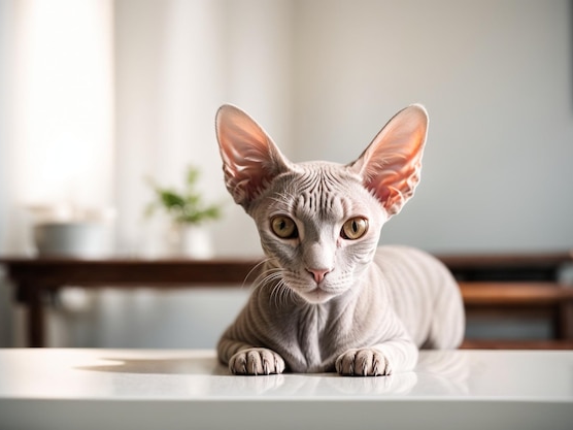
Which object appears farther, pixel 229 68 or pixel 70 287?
pixel 229 68

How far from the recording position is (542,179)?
3164 mm

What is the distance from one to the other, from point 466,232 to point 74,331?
1.87 m

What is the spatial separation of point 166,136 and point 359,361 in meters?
2.40

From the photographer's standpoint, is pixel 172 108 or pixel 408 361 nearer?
pixel 408 361

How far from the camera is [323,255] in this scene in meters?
0.73

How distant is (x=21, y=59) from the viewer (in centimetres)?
262

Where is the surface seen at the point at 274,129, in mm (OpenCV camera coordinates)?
(-58, -419, 3232)

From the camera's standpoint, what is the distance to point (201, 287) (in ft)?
7.89

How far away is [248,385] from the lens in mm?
653

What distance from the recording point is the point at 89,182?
282cm

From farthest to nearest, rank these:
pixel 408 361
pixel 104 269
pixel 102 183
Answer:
pixel 102 183, pixel 104 269, pixel 408 361

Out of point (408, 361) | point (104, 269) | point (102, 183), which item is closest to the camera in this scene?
point (408, 361)

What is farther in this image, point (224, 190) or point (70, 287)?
point (224, 190)

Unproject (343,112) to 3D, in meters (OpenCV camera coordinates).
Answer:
(0.28, -0.50, 3.25)

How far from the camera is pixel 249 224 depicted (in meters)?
3.21

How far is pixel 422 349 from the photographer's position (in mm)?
1028

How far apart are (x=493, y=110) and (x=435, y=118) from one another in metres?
0.28

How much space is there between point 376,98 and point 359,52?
25cm

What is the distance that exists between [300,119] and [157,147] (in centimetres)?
74

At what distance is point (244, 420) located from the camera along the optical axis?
56 cm

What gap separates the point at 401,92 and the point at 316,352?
2.60m

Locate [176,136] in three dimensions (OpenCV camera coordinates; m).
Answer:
(-0.50, -0.36, 3.01)
